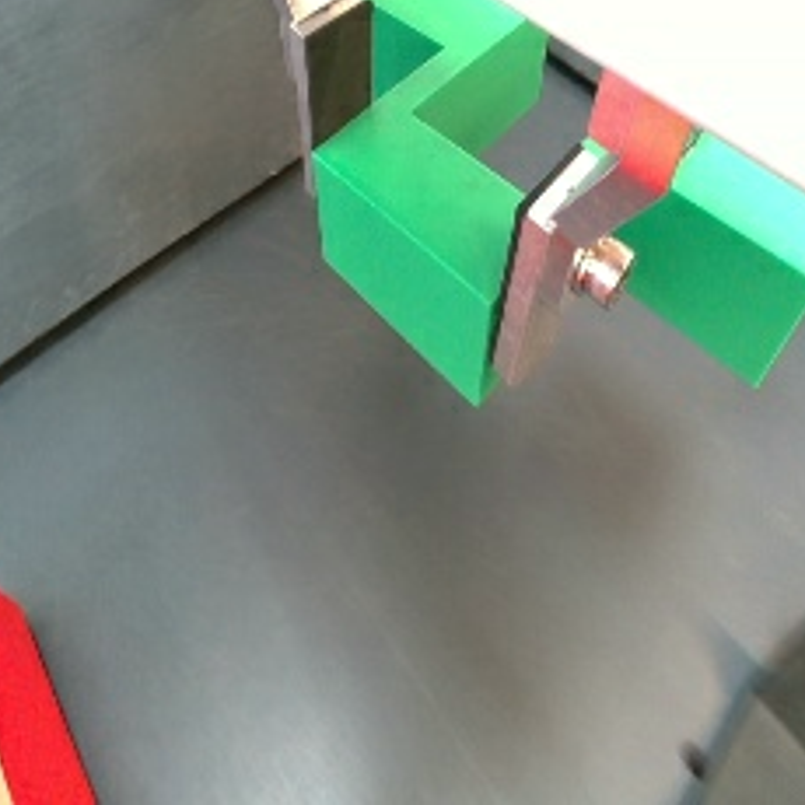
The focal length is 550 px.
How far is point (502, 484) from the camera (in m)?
0.22
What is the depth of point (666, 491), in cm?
22.2
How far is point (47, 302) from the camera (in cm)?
24.8
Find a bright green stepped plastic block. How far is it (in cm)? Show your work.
Location: (411, 215)
Edge pixels: (316, 156), (513, 186)
Span in the image = √((513 - 316)² + (186 - 156)²) = 199 px
Real span ≈ 5.5 cm
Distance = focal length · real span / span in the image = 550 · 5.5 / 199 = 15.2 cm
